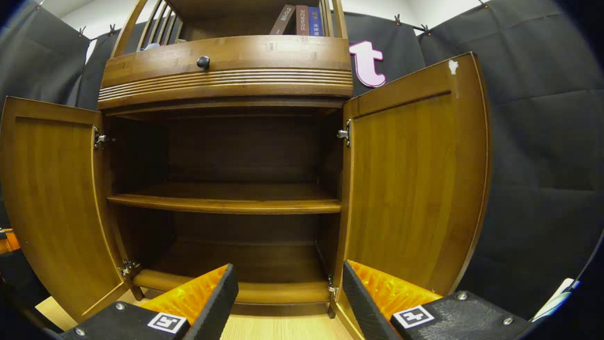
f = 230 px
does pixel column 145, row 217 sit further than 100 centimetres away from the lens no
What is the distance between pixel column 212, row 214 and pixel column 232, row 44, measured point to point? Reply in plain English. ~69.4 centimetres
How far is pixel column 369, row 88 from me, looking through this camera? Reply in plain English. That's 101.2 centimetres.
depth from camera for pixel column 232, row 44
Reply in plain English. The camera is 37.9 centimetres from pixel column 232, row 44.
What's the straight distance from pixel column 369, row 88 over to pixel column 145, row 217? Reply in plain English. It comes to 114.3 centimetres.
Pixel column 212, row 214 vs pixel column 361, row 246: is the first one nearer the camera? no
